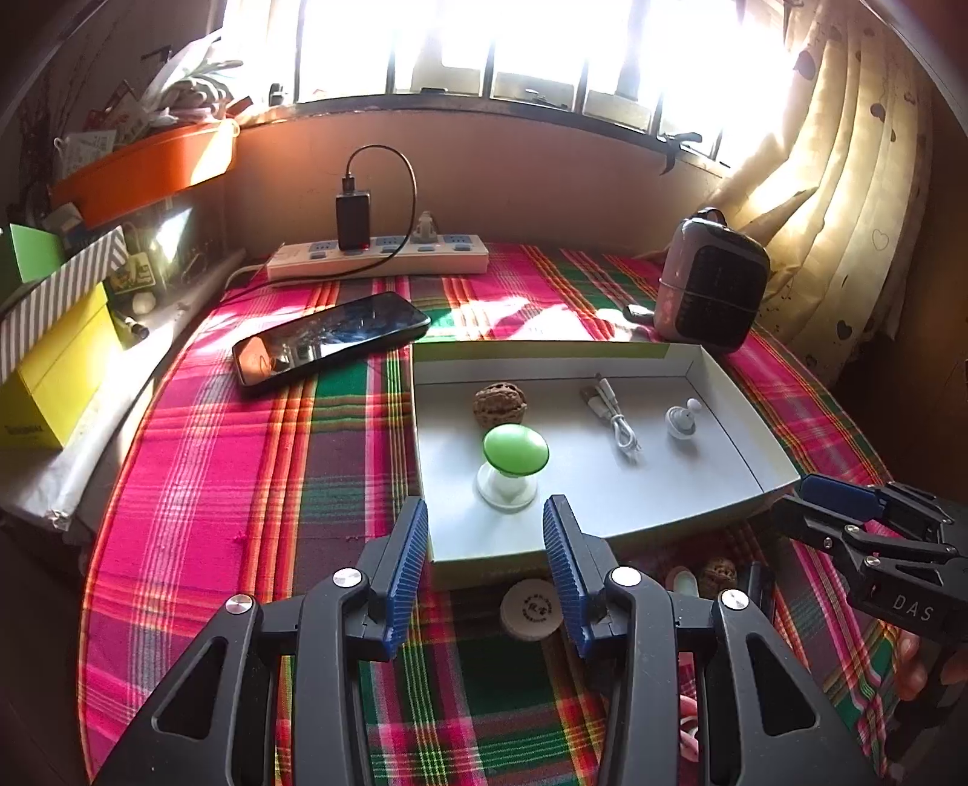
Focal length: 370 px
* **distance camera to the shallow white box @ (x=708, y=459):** 0.231 m
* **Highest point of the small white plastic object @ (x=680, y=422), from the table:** 0.031 m
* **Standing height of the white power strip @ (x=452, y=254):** 0.029 m
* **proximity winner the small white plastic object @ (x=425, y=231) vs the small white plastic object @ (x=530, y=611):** the small white plastic object @ (x=530, y=611)
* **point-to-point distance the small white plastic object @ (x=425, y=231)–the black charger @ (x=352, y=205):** 0.093 m
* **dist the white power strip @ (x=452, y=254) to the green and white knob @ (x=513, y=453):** 0.288 m
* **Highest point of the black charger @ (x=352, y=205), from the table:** 0.097 m
